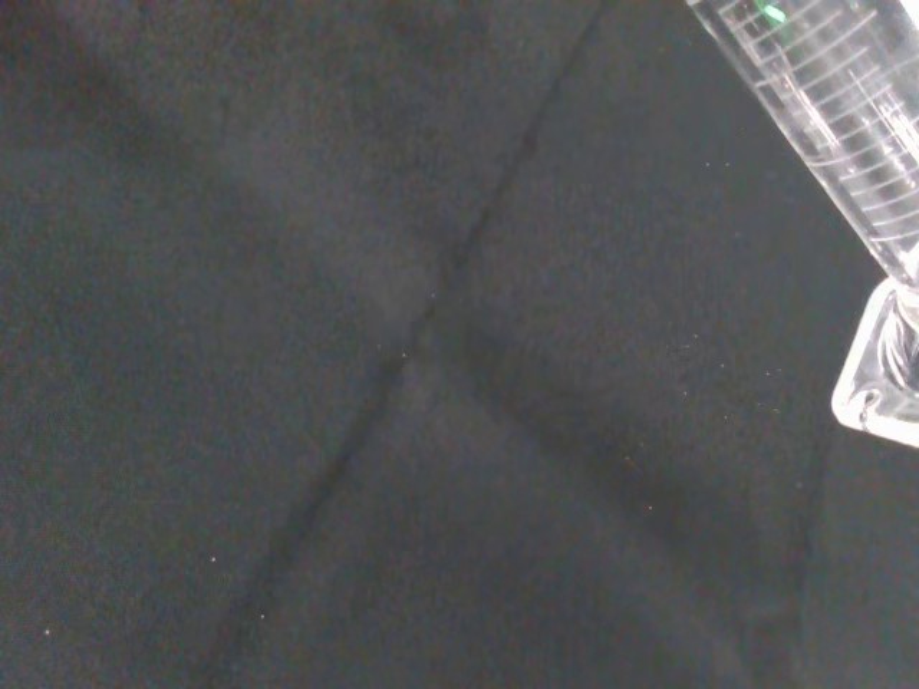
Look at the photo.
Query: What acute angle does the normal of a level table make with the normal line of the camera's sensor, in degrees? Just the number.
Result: 38
